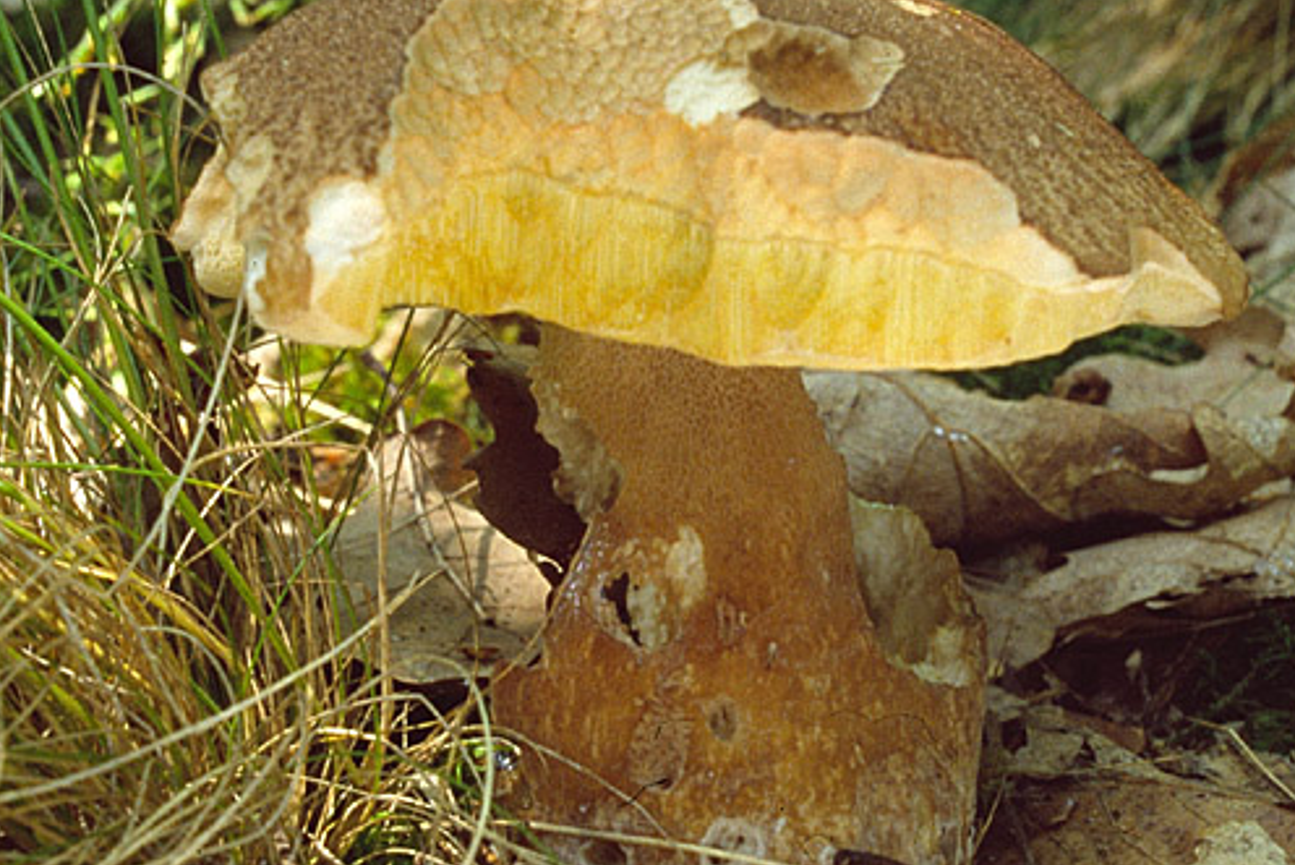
- Of the thick mushroom stalk and the dry brown leaf at pixel (1063, 445), which is a longer way from the camera?
- The dry brown leaf.
- camera to the mushroom cap at pixel (685, 168) distance pls
In mm, please. A rough figure will do.
- 255 mm.
